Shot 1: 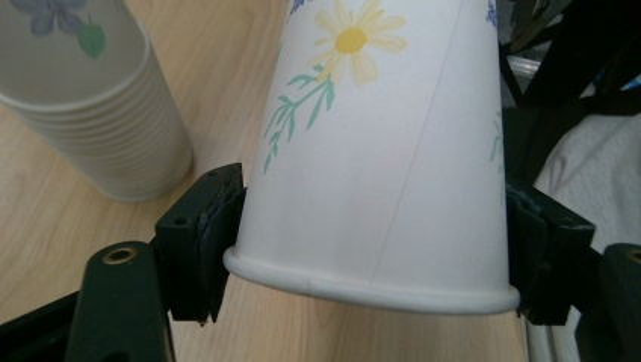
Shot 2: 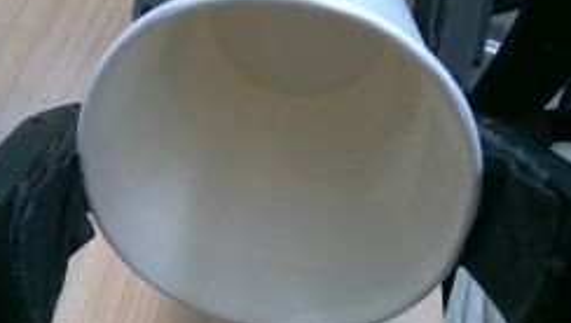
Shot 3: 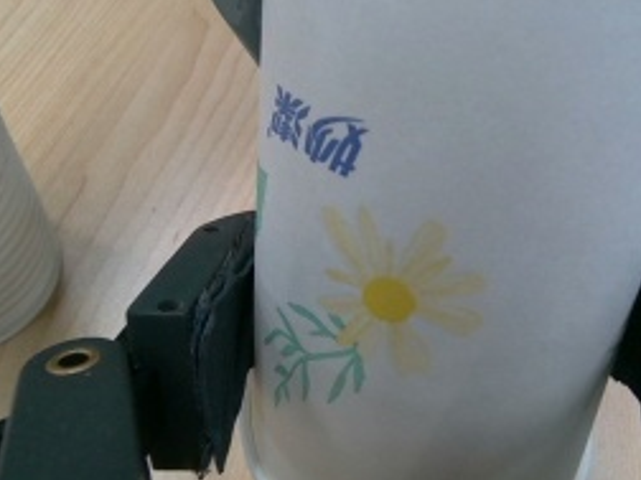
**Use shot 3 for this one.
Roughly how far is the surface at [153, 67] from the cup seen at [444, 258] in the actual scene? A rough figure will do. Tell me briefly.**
Just about 11 in.

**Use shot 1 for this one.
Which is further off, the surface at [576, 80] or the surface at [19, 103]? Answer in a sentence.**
It would be the surface at [576, 80].

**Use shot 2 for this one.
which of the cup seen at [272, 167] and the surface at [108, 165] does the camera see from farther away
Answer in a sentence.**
The cup seen at [272, 167] is deeper.

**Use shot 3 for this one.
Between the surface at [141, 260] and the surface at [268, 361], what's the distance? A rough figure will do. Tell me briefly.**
About 6 in, straight-line.

